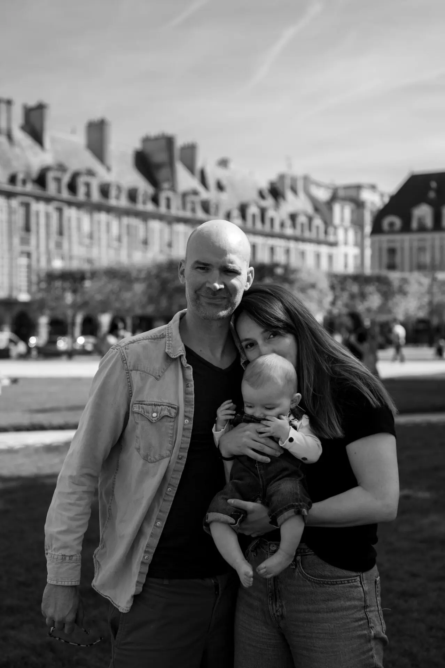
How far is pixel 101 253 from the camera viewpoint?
2270 inches

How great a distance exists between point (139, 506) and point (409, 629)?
262 cm

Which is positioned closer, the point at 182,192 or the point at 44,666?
the point at 44,666

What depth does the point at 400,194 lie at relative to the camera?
2884 inches

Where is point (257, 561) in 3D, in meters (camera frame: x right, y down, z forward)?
(0.11, 0.73, 2.67)

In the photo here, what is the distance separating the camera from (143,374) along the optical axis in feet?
9.14

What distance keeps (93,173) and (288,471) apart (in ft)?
190

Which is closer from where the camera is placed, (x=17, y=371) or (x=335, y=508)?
(x=335, y=508)

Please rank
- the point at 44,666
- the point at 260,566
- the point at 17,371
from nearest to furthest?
the point at 260,566 < the point at 44,666 < the point at 17,371

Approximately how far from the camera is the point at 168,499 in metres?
2.75

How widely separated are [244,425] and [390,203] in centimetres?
7341

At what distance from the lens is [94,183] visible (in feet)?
190

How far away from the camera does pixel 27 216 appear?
174ft

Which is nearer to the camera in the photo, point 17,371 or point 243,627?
point 243,627

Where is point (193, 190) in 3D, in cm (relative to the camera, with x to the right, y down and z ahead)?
(-237, -1159, 6694)

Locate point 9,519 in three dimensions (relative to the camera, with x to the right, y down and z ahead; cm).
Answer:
(-177, 154, 691)

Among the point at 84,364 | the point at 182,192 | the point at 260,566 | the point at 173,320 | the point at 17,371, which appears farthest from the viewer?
the point at 182,192

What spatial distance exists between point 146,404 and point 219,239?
596mm

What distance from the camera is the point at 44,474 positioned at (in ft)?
28.9

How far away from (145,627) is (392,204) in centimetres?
7322

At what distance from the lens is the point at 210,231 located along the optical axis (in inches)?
108

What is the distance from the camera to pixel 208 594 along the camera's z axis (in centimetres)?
275

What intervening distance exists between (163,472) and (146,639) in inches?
21.4
